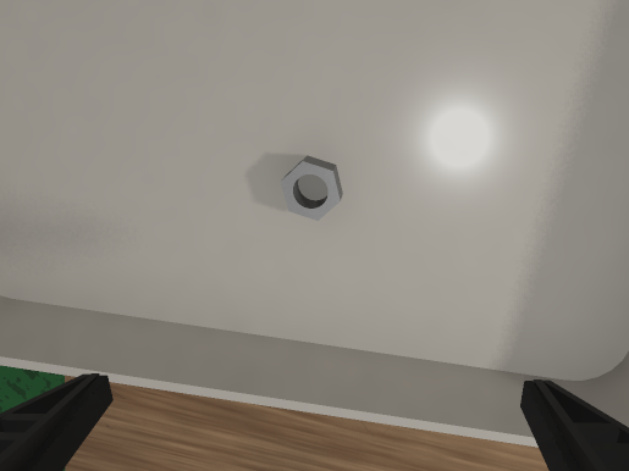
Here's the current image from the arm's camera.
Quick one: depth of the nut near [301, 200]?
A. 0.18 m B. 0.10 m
A
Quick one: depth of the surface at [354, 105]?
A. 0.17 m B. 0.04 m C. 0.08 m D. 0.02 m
A
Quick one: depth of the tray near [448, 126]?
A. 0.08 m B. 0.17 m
B
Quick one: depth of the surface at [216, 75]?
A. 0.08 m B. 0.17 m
B
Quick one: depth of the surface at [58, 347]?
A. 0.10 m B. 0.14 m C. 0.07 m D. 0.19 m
D
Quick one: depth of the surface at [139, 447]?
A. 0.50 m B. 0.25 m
B
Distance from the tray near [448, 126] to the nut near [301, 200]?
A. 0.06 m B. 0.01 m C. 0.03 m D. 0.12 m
A
